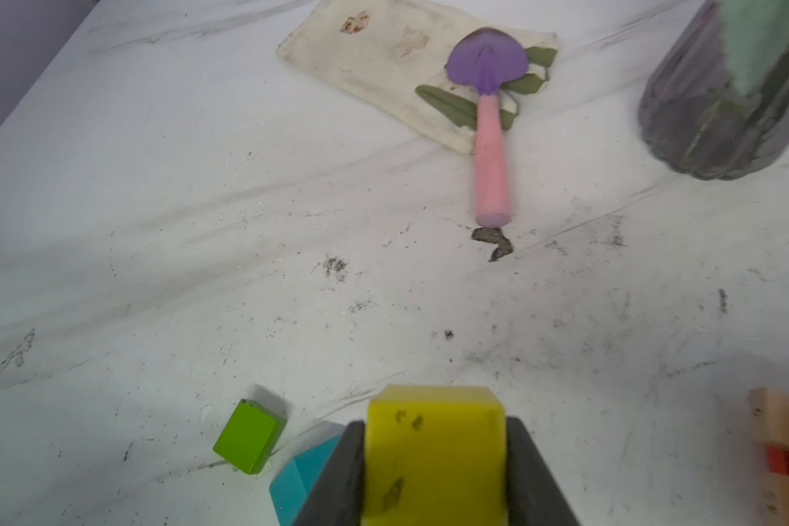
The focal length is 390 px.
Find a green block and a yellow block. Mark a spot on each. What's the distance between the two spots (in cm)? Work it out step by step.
Green block: at (254, 428), depth ≈ 23.9 cm
Yellow block: at (434, 437), depth ≈ 8.0 cm
Gap across the image ≈ 13.4 cm
Depth gap = 23.9 − 8.0 = 15.9 cm
Straight-line distance = √(gap across the image² + depth gap²) = √(13.4² + 15.9²) = 20.8 cm
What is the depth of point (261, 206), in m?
0.328
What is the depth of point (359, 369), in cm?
26.2
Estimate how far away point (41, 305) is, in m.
0.310
